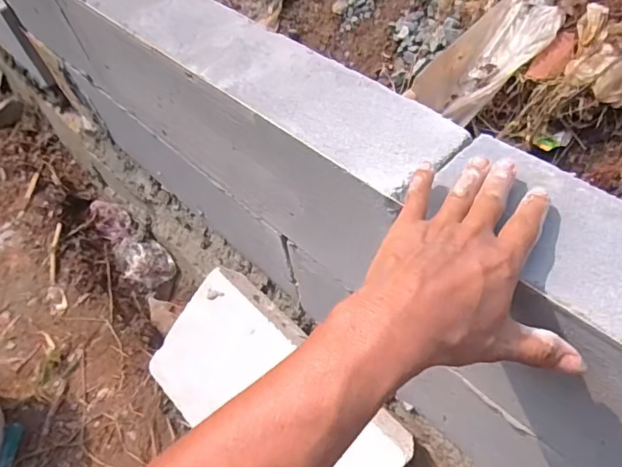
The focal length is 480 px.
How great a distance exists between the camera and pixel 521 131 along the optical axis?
0.625 meters

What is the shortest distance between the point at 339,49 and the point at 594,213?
66.7 centimetres

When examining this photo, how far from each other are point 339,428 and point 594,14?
0.575 meters

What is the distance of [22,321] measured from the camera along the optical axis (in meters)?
0.863

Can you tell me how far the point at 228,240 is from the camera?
830 millimetres

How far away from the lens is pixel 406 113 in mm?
407

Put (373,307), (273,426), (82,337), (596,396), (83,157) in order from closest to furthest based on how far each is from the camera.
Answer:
(273,426), (373,307), (596,396), (82,337), (83,157)

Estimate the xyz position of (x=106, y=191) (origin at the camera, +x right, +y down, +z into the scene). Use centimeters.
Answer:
(-49.7, -10.4, 118.6)

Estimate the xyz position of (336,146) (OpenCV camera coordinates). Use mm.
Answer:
(21, -72, 395)

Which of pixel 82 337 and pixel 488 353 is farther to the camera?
pixel 82 337

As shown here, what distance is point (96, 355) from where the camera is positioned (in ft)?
2.628

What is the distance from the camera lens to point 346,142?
39.7 centimetres

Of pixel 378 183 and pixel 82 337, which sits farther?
pixel 82 337

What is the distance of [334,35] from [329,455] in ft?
2.685

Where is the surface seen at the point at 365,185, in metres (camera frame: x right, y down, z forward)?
(0.042, -0.038, 0.373)

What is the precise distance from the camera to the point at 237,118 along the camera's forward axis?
467 millimetres

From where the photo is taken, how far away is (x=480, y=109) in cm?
63.5

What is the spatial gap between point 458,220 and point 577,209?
96 millimetres

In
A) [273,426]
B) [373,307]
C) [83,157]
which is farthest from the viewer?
[83,157]

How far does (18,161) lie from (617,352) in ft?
4.094

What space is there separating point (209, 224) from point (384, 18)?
1.580 ft

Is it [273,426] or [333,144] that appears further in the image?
[333,144]

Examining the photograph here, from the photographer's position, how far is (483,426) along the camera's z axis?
77.2 centimetres
